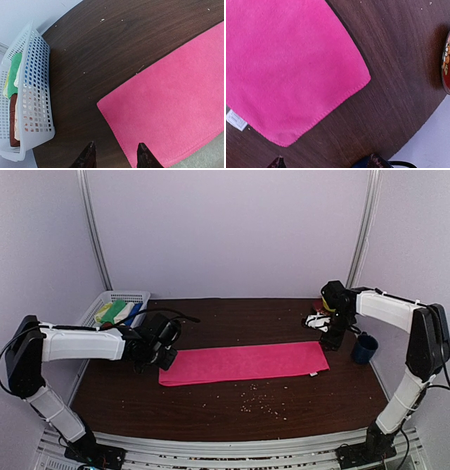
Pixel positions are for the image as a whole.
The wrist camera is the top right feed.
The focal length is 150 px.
(1) How much lateral travel brings the tool tip in line with the red dish at pixel (449, 59)?
Solution: 262 mm right.
(2) which way in the cam pic up or down so the jaws face the red dish at pixel (449, 59)
Solution: Up.
(3) How far is it, along the gripper's heading, from the fingertips to the small white label at pixel (236, 119)?
Solution: Roughly 54 mm.
(4) how far left or right do the fingers have to go to be in line with the small white label at pixel (236, 119)
Solution: 100 mm left.
(5) how far in front of the tool tip is the red dish at pixel (449, 59), along the approach
Solution: Roughly 180 mm.
